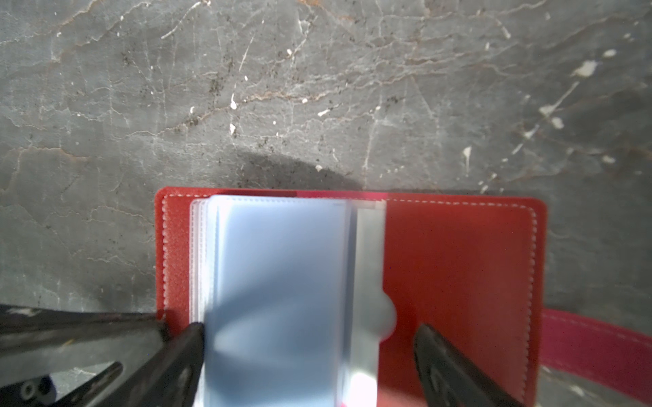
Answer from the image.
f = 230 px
Q1. How far does the card holder at pixel [458, 264] sit from the spot at pixel [193, 227]?
A1. My estimate is 10.5 cm.

Q2. Checking: how far is the card holder at pixel [458, 264] from my camera right now?
A2. Close to 8.8 cm.

Q3. What distance separates the spot at pixel [531, 285] from the camera?
A3. Approximately 8.2 cm.

Q4. In this picture, how far from the camera is the spot at pixel [520, 37]?
A4. Looks like 9.2 cm.

Q5. Distance of the spot at pixel [223, 94] from camera < 20 cm?
A5. Yep.

Q6. Estimate how far from the lens the spot at pixel [350, 156] is.
A6. The depth is 11.2 cm.

